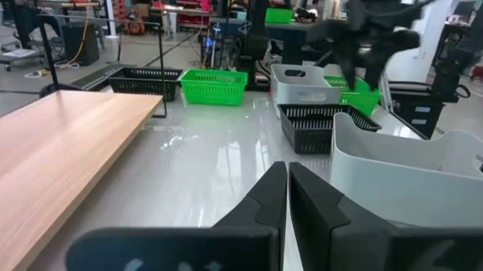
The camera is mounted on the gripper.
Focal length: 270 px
Does dragging the white basket located at 414,179 rightward take it away from the middle of the image?
Answer: Yes
Would the NumPy slice img[:, img.shape[1] // 2:] include the part of the white basket located at 414,179?
Answer: Yes
